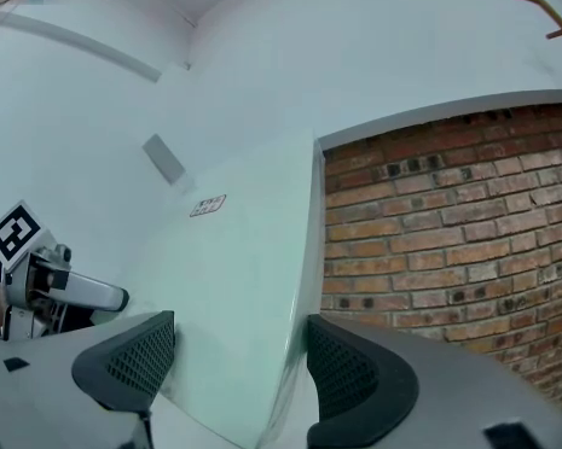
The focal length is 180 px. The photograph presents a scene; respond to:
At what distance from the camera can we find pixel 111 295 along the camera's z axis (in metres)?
0.119

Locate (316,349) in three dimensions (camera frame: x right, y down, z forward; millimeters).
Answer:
(19, 59, 78)

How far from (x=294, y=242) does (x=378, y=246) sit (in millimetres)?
549

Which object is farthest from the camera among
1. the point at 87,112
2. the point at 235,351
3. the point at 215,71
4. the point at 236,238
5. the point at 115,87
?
the point at 215,71

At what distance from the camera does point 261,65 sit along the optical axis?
2.034 feet

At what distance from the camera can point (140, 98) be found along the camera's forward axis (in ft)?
2.068

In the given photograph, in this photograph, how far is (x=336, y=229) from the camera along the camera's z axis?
24.55 inches

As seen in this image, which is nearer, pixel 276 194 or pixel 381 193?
pixel 276 194

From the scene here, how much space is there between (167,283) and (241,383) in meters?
0.083

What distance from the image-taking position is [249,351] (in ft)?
0.229

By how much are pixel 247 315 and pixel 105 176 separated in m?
0.807

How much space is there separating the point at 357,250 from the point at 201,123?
2.837 feet

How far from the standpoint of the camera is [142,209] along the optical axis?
2.036 ft

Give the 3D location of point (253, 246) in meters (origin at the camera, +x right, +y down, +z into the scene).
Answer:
(-0.016, 0.013, 0.107)

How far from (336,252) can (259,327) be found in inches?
22.71

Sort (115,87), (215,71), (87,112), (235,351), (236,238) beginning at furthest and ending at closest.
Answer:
(215,71) > (115,87) > (87,112) > (236,238) > (235,351)

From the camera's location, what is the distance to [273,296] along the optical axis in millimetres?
87

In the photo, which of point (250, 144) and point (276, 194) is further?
point (250, 144)

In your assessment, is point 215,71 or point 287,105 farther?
point 215,71

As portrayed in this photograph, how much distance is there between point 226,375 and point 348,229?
0.597 m

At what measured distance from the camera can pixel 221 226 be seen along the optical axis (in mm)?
124

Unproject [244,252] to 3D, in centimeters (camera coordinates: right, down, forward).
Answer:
(-2.1, 1.7, 10.6)

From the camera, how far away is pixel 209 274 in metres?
0.103
